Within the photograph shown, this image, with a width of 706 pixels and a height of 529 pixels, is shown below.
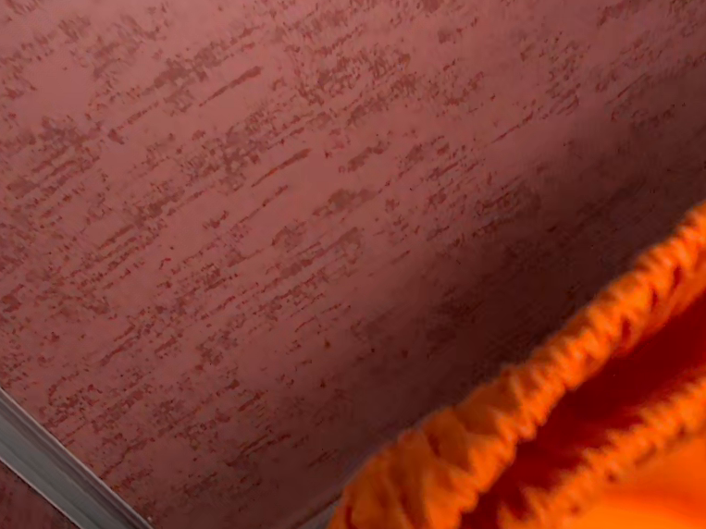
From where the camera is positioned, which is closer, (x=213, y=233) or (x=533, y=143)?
(x=213, y=233)

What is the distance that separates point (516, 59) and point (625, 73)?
13.7 centimetres

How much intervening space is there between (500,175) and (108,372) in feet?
1.50

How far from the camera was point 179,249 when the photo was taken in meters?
0.62

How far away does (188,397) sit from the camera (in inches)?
27.30

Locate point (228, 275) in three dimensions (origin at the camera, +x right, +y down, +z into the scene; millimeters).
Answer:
(-127, 8, 641)

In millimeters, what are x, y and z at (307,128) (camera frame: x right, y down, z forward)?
(-44, -124, 595)

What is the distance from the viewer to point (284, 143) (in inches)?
23.47

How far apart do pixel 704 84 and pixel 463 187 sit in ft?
1.00

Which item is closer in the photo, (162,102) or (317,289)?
(162,102)

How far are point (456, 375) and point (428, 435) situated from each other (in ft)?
2.34

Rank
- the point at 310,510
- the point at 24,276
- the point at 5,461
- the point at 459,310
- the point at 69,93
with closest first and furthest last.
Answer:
the point at 69,93
the point at 24,276
the point at 5,461
the point at 459,310
the point at 310,510

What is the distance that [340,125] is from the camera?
1.978 ft

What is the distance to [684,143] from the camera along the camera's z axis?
0.72 meters

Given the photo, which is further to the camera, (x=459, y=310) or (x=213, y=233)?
(x=459, y=310)

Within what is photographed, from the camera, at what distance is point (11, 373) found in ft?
2.06

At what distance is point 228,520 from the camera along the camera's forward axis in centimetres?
78.6

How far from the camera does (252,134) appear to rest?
1.918ft

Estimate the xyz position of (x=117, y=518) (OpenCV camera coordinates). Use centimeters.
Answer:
(-26.0, 26.1, 71.1)

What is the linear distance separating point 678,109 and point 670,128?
0.069 ft

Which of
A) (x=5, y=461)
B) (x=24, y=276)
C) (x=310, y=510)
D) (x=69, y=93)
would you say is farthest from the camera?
(x=310, y=510)

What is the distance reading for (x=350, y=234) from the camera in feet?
2.15

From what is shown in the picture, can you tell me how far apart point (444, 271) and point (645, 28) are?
1.062 ft
